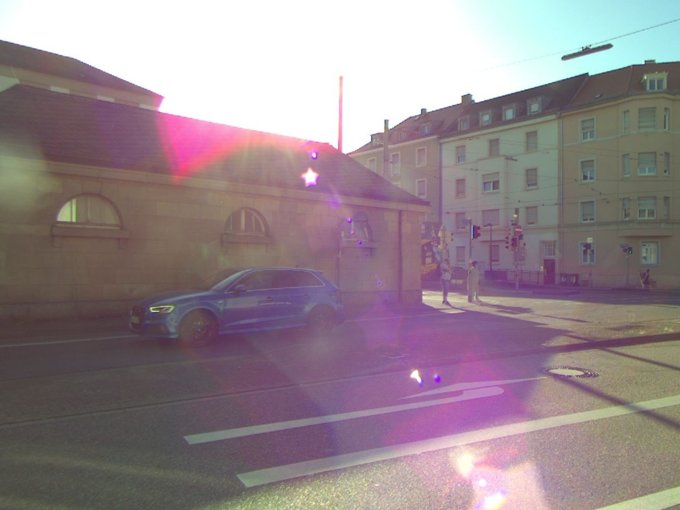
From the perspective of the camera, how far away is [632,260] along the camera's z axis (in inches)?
1695

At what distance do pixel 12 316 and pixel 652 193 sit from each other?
43.7 metres

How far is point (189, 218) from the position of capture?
1530 cm

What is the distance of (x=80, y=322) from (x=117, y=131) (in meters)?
5.61

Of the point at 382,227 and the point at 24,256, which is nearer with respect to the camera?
the point at 24,256

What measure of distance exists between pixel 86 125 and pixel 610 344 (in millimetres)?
13493

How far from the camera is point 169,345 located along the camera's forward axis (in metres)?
9.68

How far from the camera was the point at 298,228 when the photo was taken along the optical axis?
17.6 m

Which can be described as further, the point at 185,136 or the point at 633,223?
the point at 633,223

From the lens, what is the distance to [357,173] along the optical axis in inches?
801

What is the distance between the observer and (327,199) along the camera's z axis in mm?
18308

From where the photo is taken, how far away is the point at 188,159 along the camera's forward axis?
15.6 meters

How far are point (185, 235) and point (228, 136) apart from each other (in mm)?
4326

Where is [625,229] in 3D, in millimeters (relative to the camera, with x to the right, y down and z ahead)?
(22820, -1969, 42804)

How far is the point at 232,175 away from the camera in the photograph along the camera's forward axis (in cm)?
1584

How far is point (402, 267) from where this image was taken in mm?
20643

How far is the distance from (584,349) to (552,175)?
42820 mm

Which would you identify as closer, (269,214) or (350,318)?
(350,318)

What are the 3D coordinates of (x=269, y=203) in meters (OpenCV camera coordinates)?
(-2.11, -1.50, 16.91)

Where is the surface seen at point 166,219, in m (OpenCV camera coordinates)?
(-4.57, -0.90, 14.88)

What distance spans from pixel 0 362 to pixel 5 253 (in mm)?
5258

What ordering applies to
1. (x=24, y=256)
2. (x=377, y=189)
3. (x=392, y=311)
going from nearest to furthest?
(x=24, y=256)
(x=392, y=311)
(x=377, y=189)

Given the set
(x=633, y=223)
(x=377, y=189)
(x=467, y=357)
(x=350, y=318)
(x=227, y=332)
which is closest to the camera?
(x=467, y=357)
